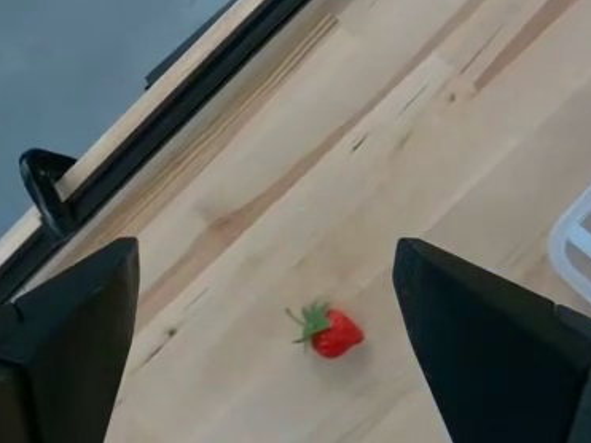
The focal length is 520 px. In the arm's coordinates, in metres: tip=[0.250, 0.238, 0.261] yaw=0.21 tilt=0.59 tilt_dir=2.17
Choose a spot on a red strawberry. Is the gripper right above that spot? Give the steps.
Red strawberry: at (332, 332)
Going straight down, the gripper lands at: (344, 273)
Error right in the image ~ -0.008 m
Error up in the image ~ -0.038 m
Image right, in the arm's axes = (cos(yaw), sin(yaw)) = (cos(0.21), sin(0.21)) = (0.978, 0.208)
Image up, in the arm's axes = (-sin(yaw), cos(yaw)) = (-0.208, 0.978)
Move = error right * image right + error up * image up = -0.008 * (0.978, 0.208) + (-0.038) * (-0.208, 0.978) = (0.000, -0.039) m
Target = tip + move = (0.250, 0.238) + (0.000, -0.039) = (0.250, 0.199) m
Distance to move = sqrt(0.000**2 + (-0.039)**2) = 0.039 m
Lined up (within 0.02 m)? 0.039 >= 0.02, so no
